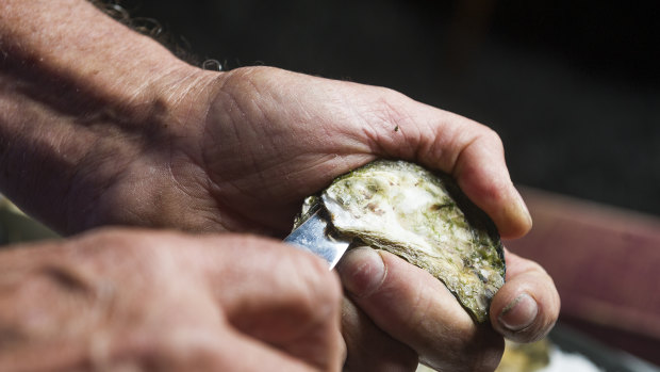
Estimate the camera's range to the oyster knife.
29.6 centimetres
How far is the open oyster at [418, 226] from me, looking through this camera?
31.4 centimetres
